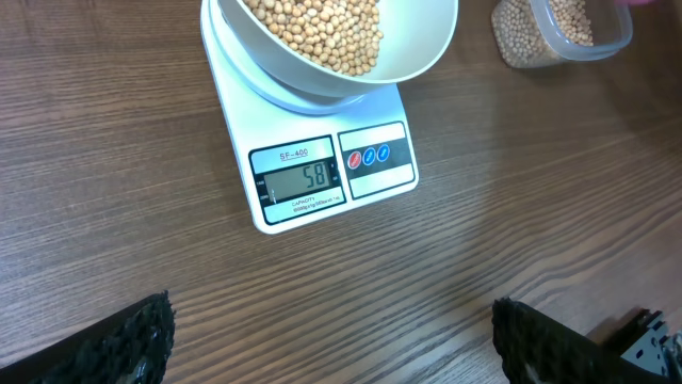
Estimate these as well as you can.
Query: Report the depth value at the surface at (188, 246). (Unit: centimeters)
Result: 23.7 cm
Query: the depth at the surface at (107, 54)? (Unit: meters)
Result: 0.234 m
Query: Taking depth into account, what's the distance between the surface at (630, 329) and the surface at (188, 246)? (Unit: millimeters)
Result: 521 mm
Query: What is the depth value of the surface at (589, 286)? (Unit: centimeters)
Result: 41.9 cm
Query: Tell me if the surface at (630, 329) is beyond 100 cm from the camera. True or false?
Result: False
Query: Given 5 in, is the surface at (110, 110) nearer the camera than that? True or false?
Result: False
